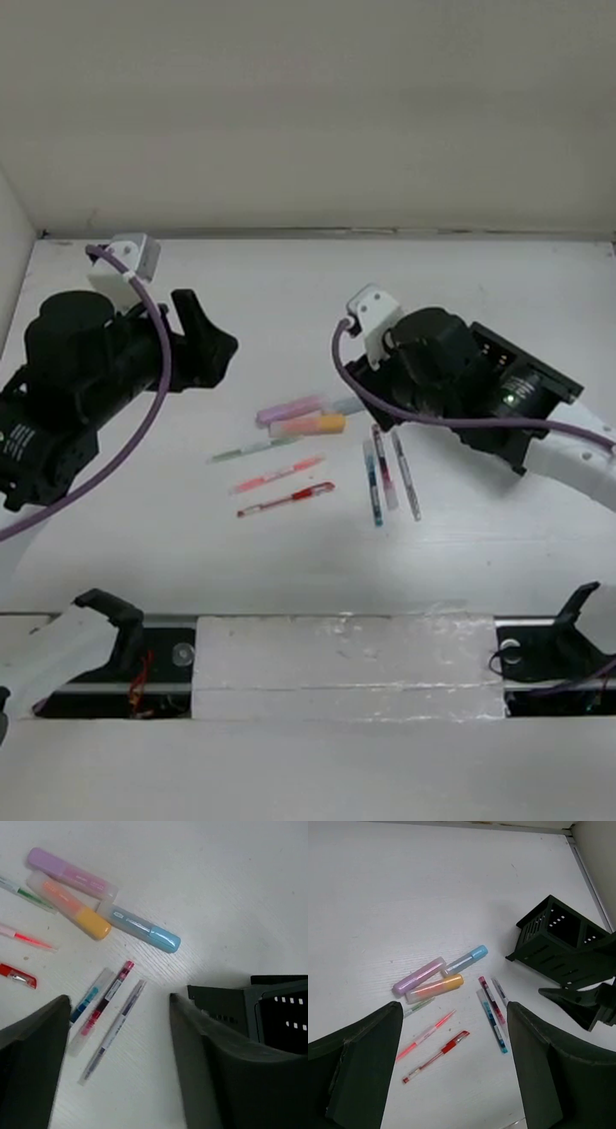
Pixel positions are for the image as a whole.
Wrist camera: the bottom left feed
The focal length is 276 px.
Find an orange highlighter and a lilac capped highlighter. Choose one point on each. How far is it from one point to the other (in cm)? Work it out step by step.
Orange highlighter: pixel (72, 906), depth ≈ 33.6 cm
Lilac capped highlighter: pixel (69, 872), depth ≈ 34.0 cm
Gap in the image plane ≈ 4.3 cm
Depth gap = 34.0 − 33.6 = 0.4 cm
Distance = √(gap in the image plane² + depth gap²) = √(4.3² + 0.4²) = 4.3 cm
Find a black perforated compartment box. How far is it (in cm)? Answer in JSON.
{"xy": [281, 1017], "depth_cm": 33.4}
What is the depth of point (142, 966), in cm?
36.6
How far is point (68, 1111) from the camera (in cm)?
34.0
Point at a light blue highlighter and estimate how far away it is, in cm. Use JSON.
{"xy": [145, 929], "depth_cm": 35.4}
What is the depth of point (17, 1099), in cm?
7.8
